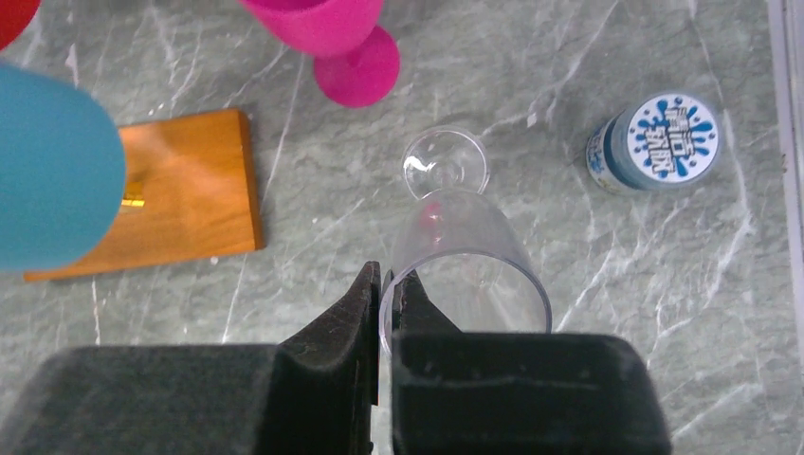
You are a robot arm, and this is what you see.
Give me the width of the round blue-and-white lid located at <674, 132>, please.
5.9 cm.
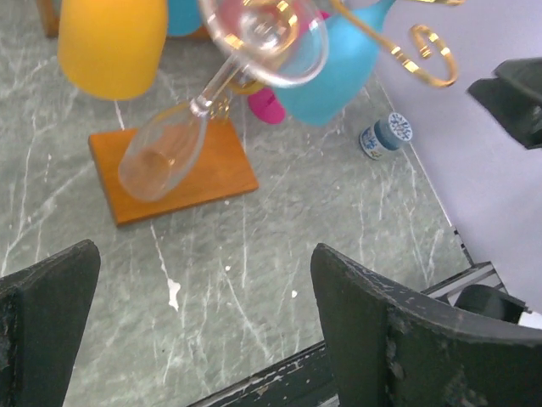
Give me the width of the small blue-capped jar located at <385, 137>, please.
6.0 cm.
